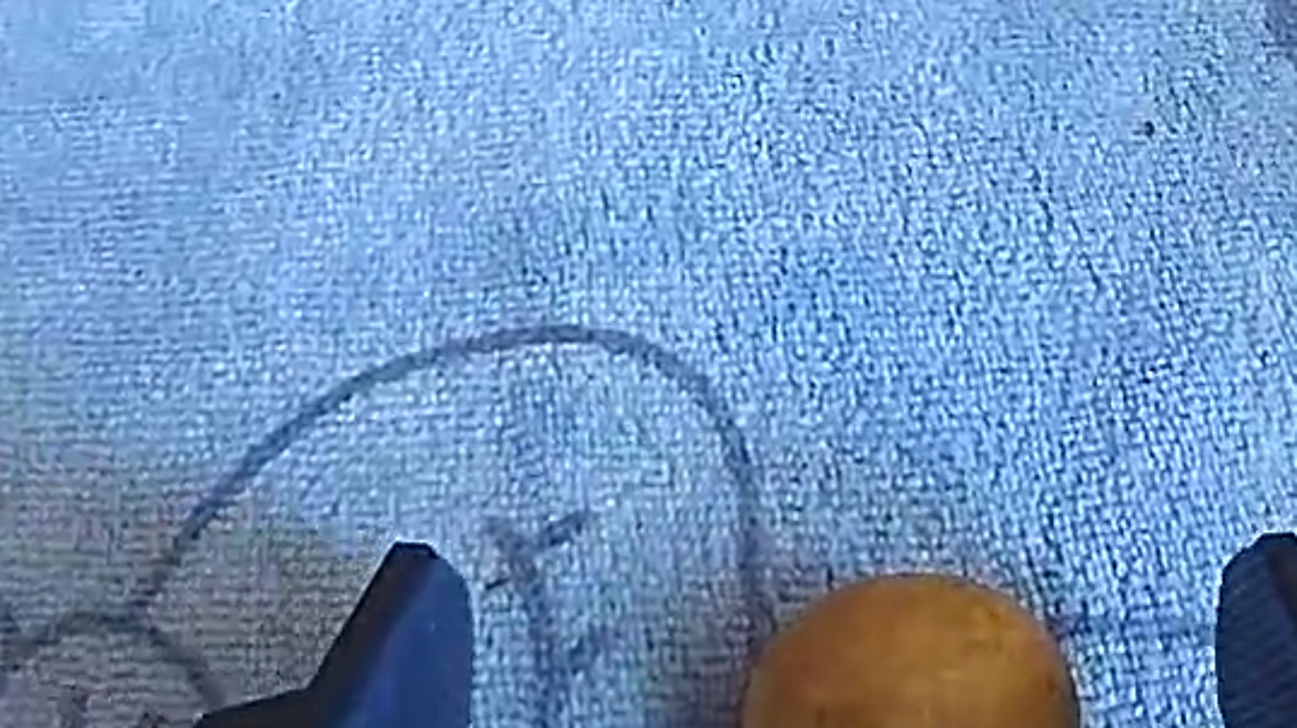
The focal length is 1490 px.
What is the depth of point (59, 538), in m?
0.135
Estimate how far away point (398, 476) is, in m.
0.145
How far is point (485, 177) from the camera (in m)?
0.171
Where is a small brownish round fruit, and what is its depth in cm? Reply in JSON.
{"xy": [905, 719], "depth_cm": 11.2}
